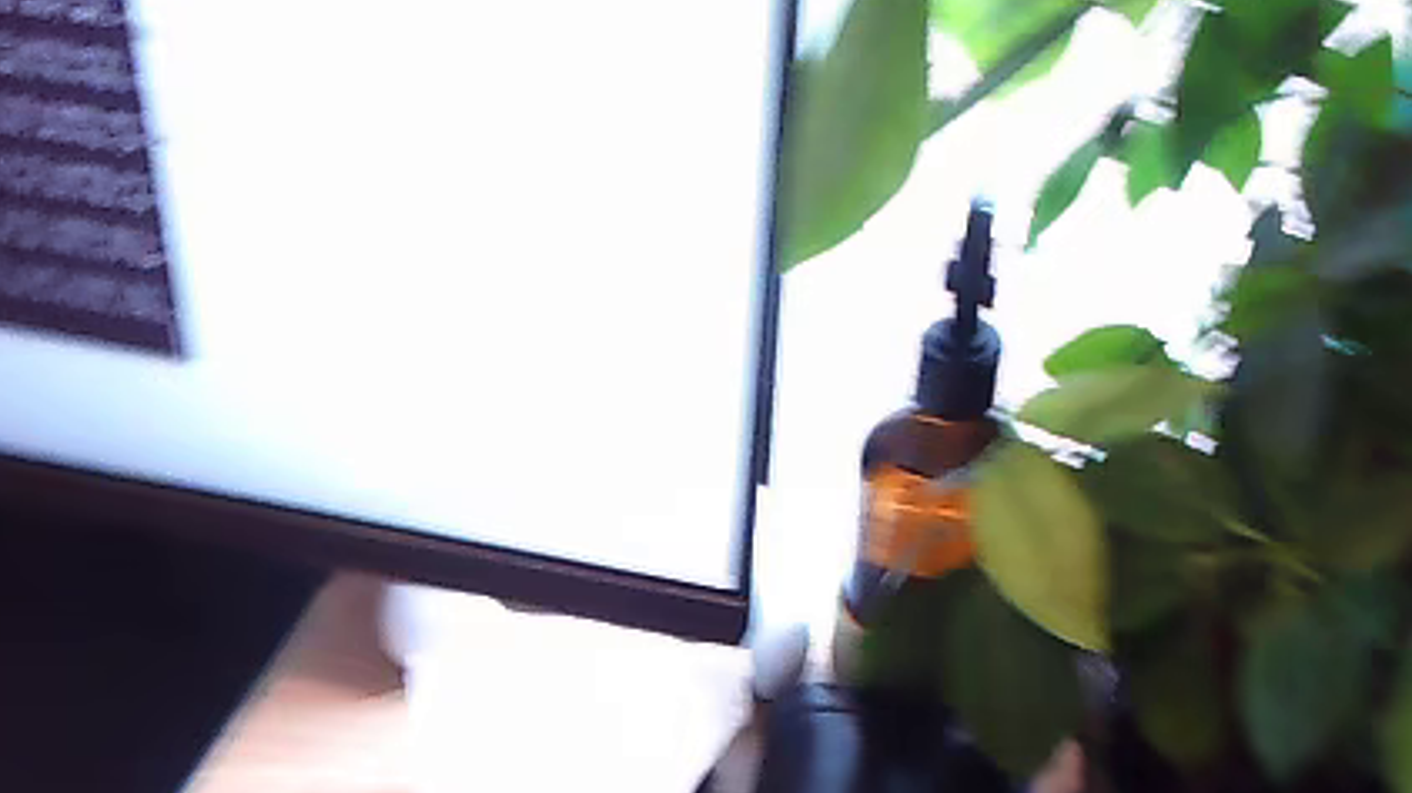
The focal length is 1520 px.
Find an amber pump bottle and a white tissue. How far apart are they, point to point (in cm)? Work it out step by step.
Amber pump bottle: at (911, 543), depth ≈ 48.9 cm
White tissue: at (563, 731), depth ≈ 47.9 cm
Difference in the image plane ≈ 12.6 cm
Depth difference = 48.9 - 47.9 = 1.0 cm
Total distance = √(difference in the image plane² + depth difference²) = √(12.6² + 1.0²) = 12.6 cm
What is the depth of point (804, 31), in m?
0.332
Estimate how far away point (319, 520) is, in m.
0.429
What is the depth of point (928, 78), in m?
0.347
